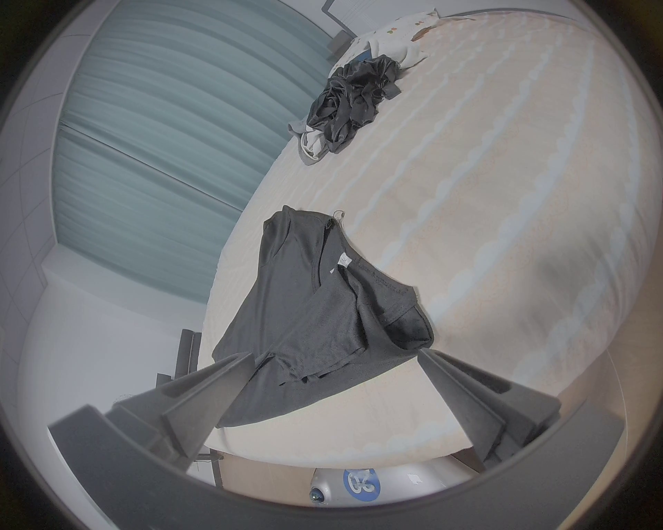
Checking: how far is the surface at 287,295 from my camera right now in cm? ~29.6 cm
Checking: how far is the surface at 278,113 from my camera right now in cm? ~113.1 cm
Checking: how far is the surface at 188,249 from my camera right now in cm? ~167.5 cm
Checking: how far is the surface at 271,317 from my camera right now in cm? ~30.9 cm
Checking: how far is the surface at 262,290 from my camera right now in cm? ~37.8 cm
